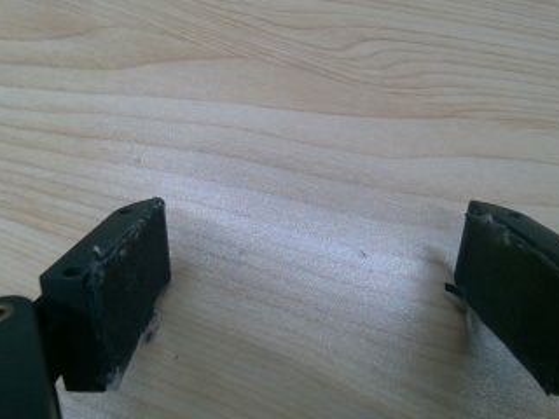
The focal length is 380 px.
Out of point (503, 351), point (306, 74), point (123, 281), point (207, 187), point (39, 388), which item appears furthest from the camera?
point (306, 74)

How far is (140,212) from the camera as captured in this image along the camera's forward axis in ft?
0.268

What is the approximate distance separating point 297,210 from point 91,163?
6.6 centimetres

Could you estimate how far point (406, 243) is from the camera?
0.106 m

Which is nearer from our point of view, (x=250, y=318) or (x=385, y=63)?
(x=250, y=318)

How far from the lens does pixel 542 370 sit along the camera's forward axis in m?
0.065

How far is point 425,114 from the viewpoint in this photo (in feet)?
0.417

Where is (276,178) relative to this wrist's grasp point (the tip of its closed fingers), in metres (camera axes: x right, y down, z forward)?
(-0.010, -0.016, 0.004)

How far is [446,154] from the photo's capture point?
0.393 ft

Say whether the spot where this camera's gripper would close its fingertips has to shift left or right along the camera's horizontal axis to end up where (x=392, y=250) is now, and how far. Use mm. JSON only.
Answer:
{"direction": "right", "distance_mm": 22}

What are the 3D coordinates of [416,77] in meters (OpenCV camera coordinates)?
(0.049, -0.047, 0.135)

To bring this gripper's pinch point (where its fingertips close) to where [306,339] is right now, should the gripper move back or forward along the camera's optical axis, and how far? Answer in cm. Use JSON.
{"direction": "back", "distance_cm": 1.8}

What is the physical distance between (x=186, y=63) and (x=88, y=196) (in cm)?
6.0

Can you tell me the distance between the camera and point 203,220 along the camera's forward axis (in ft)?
0.360

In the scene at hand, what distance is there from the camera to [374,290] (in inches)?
3.94

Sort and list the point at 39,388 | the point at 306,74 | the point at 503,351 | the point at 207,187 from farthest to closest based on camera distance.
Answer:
1. the point at 306,74
2. the point at 207,187
3. the point at 503,351
4. the point at 39,388

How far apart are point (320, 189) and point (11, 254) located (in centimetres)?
8.9

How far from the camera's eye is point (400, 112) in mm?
128

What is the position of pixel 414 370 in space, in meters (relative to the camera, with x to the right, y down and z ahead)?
(0.033, 0.039, 0.091)

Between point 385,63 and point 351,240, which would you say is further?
point 385,63

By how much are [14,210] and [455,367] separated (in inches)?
5.04

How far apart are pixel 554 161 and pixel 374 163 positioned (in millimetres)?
57

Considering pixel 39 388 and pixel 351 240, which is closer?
pixel 39 388

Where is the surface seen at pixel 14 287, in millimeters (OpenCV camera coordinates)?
(-71, 21, 101)

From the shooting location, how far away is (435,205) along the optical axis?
111 millimetres

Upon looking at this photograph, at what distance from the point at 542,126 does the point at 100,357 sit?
0.467ft

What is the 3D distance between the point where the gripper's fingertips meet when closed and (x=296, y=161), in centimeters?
2.3
